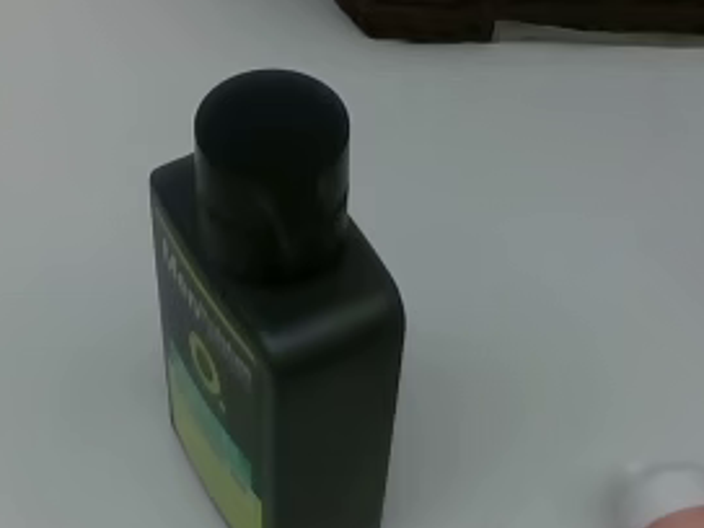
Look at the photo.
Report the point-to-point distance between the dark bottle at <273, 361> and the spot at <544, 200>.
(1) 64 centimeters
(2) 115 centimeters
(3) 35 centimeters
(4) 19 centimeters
4
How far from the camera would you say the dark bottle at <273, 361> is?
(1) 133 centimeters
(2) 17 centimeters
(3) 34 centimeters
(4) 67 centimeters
3
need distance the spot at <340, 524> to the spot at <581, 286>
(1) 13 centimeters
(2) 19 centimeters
1
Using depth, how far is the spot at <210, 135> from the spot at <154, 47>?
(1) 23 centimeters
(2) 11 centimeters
1
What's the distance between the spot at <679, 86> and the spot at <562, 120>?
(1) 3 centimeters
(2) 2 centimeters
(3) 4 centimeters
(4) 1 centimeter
3
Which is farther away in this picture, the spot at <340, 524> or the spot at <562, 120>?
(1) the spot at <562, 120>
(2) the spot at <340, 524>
1
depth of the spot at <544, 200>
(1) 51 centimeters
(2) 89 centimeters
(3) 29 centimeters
1
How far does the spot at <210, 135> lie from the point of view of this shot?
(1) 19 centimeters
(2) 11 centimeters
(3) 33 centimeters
3
